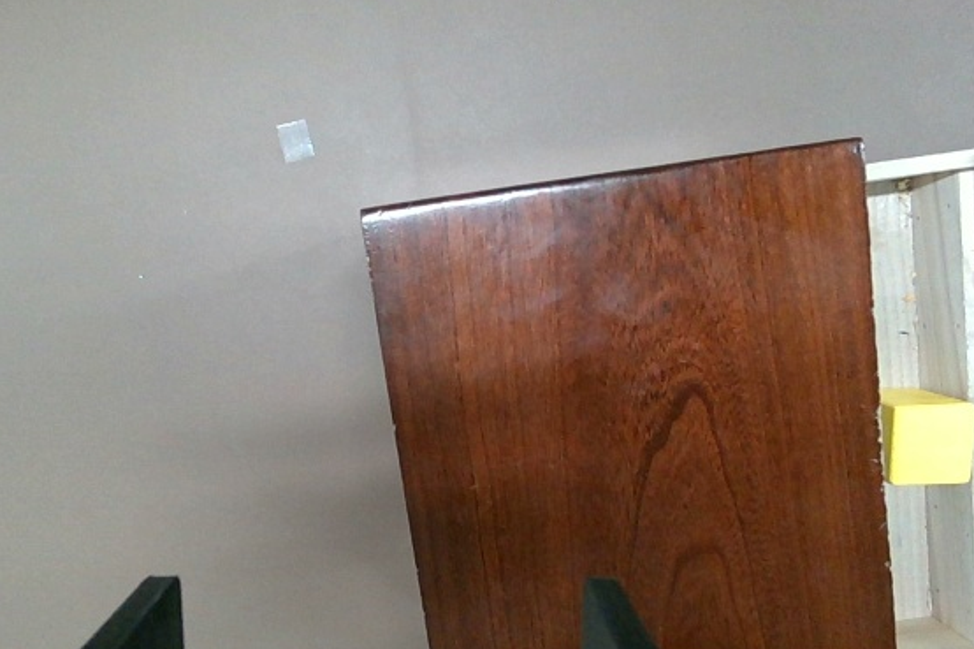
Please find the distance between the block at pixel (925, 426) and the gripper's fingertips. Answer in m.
0.394 meters
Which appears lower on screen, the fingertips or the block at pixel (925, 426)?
the fingertips
